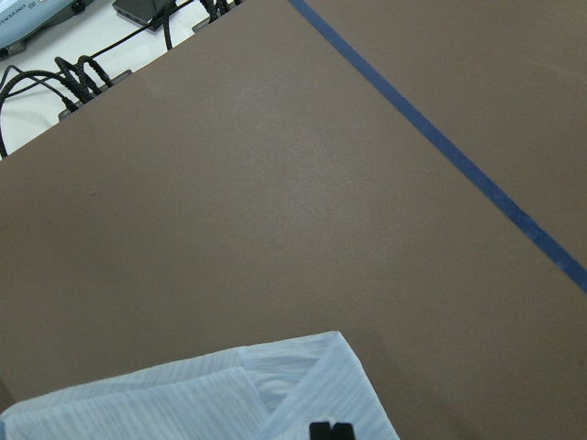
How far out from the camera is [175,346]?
259mm

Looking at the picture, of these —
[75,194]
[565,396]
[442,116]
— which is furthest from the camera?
[75,194]

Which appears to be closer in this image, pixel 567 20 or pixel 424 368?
pixel 424 368

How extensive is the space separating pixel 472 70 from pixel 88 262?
0.984 ft

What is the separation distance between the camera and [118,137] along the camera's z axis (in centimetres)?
32.8

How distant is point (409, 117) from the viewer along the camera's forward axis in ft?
0.965

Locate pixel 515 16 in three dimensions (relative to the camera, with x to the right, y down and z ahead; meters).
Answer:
(0.163, -0.150, 0.312)

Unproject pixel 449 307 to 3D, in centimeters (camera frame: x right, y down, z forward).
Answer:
(8.9, 5.1, 24.3)

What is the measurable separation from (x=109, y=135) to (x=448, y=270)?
0.265 meters

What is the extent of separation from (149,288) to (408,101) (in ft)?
0.714

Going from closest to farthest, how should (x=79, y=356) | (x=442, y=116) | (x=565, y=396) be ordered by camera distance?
(x=565, y=396)
(x=79, y=356)
(x=442, y=116)

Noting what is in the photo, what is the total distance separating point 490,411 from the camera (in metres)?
0.220

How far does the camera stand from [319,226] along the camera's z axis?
0.899 feet

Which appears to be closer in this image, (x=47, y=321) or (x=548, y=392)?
(x=548, y=392)

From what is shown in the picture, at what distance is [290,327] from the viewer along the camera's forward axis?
253 millimetres

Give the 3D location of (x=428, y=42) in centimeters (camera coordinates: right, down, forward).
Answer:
(10.0, -13.1, 31.5)

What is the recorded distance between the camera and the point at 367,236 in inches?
10.48

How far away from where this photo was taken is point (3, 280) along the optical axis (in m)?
0.296

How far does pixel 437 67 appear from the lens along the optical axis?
1.002 feet

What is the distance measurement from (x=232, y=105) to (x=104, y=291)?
6.34 inches

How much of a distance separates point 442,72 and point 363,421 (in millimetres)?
236

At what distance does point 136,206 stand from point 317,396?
0.178m

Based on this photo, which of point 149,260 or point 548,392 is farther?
point 149,260
